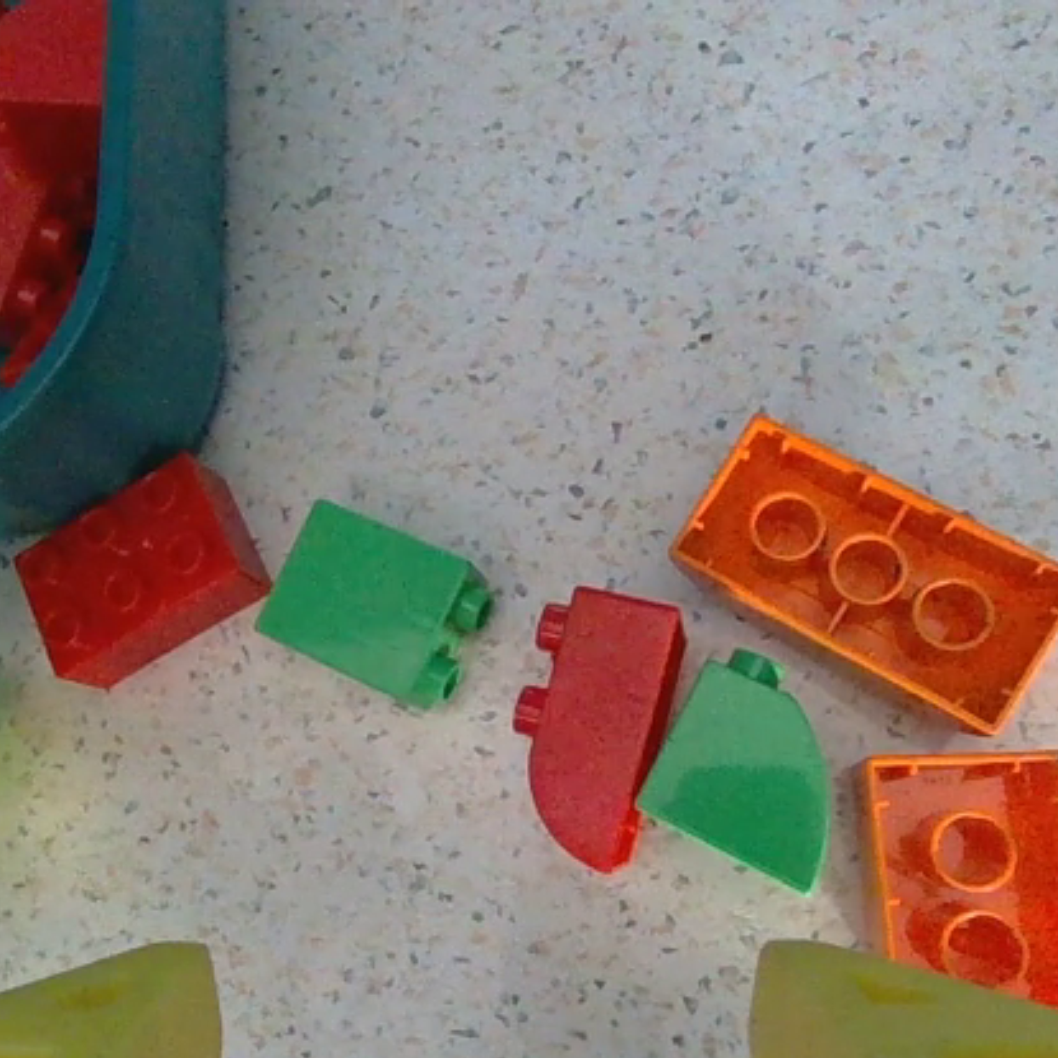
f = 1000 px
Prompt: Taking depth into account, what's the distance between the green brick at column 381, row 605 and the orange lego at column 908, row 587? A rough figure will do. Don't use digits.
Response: ten centimetres

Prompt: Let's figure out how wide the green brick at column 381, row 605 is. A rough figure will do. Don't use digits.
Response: four centimetres

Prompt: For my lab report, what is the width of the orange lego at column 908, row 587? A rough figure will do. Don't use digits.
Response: three centimetres

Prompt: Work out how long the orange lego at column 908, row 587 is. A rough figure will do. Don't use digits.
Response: six centimetres

